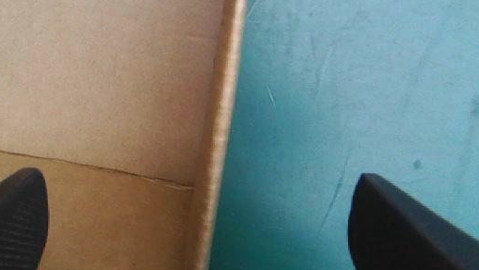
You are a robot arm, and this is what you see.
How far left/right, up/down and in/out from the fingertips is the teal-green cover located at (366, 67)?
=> Go 3.1 in right, 0.2 in up and 4.0 in forward.
